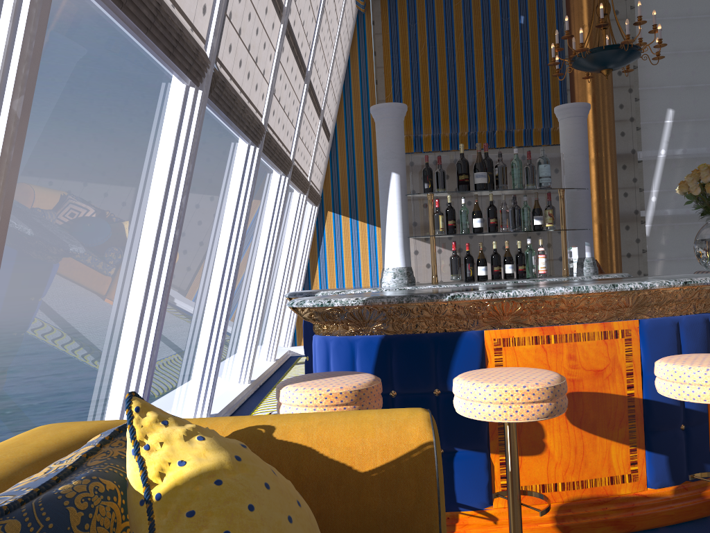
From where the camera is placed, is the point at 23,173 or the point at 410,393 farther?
the point at 23,173

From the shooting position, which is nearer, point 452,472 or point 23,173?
point 452,472

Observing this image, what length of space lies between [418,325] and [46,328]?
68.5 feet

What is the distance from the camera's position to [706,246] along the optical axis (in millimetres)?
2938

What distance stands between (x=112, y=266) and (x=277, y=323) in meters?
16.0

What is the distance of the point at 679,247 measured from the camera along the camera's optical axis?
8.99 metres

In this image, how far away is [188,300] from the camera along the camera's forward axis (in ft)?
76.2

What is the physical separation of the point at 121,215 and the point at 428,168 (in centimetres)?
2038

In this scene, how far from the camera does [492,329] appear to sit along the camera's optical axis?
2.57 metres

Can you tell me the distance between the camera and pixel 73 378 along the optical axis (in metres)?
20.9

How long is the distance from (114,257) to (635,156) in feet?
59.3

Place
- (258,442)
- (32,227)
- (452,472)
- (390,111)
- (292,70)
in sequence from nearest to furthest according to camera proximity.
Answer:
(258,442)
(452,472)
(390,111)
(292,70)
(32,227)

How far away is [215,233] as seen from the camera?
78.1ft

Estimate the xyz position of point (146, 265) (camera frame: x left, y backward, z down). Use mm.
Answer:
(1141, -3167, -39)

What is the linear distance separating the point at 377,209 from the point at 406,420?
7.91m

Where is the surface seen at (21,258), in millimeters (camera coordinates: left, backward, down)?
(11248, -19931, -470)

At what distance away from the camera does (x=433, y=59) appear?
9.04 m

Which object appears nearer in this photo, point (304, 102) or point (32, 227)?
point (304, 102)

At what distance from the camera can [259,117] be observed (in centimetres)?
460

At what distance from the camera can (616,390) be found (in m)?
2.64

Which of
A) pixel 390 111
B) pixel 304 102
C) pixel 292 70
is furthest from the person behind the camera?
pixel 304 102

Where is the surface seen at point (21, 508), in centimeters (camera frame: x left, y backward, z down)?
(44, -77, 30)

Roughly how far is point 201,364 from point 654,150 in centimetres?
739
